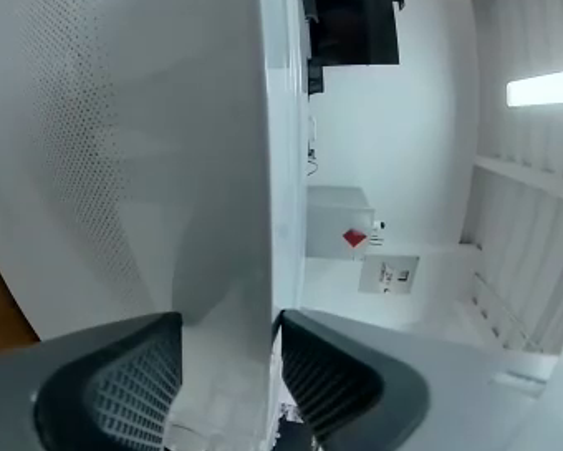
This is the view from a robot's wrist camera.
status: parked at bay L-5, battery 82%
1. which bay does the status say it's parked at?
bay L-5
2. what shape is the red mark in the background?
it's a diamond shape.
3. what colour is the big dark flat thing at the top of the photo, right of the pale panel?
black
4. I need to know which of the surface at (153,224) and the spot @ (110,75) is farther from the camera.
The surface at (153,224)
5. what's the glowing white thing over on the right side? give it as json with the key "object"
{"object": "light"}
